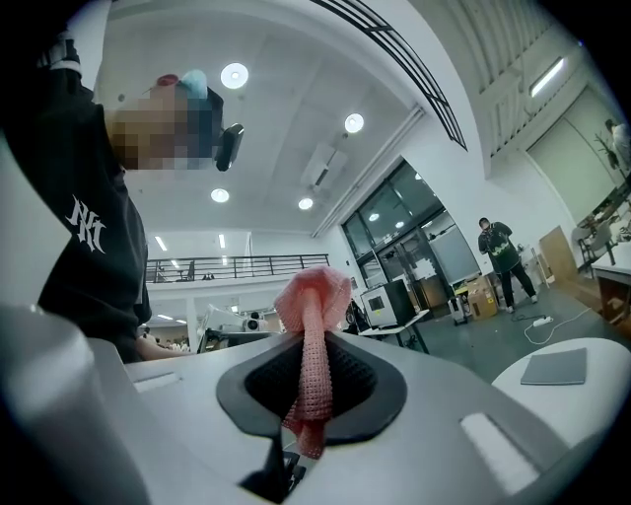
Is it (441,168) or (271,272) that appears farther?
(271,272)

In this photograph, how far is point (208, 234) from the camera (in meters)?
5.472

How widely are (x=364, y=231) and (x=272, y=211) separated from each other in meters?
3.891

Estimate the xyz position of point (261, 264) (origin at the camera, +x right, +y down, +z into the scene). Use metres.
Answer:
(-1.952, 0.314, 5.258)

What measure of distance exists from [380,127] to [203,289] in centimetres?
715.9

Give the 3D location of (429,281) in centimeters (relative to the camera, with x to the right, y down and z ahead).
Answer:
(323.8, 71.6, 355.9)

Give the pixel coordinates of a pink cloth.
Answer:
(313, 296)

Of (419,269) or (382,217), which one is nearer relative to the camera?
(419,269)

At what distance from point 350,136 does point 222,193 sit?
4314mm

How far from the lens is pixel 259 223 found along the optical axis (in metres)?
6.455

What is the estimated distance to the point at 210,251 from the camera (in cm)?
615.0

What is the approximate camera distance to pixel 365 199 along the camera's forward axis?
5.273 meters

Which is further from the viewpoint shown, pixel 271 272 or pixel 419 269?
pixel 271 272

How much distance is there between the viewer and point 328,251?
22.043 feet

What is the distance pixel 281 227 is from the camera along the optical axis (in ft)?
22.482

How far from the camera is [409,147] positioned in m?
3.264

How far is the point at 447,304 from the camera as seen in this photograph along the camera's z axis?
3.088m

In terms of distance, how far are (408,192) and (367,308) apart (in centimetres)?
407.1
